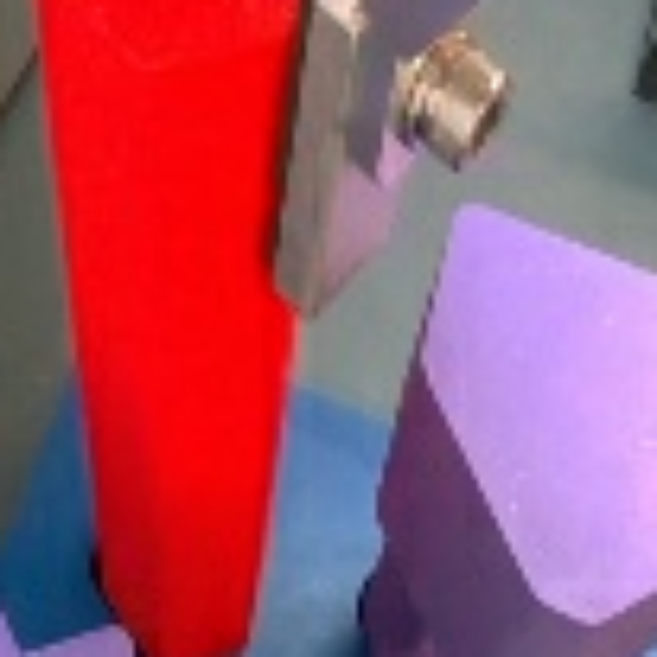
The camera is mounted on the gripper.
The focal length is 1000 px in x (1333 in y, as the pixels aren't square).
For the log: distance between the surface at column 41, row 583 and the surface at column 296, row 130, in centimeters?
15.1
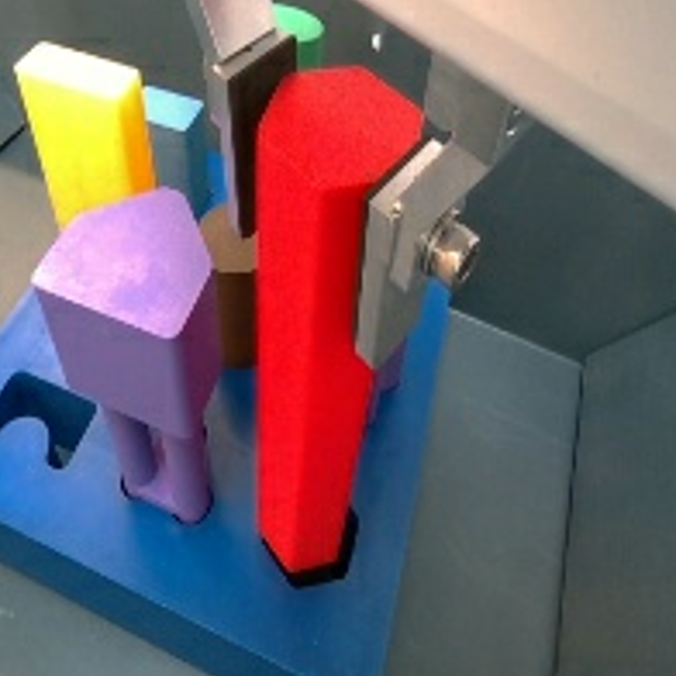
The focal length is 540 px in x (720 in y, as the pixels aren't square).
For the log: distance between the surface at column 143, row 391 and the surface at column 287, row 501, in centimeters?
5.9
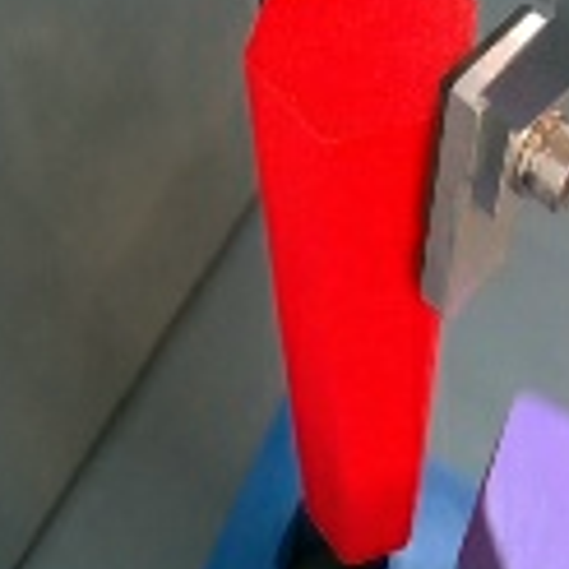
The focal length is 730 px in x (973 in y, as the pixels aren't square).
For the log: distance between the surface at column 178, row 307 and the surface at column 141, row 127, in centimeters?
7.0
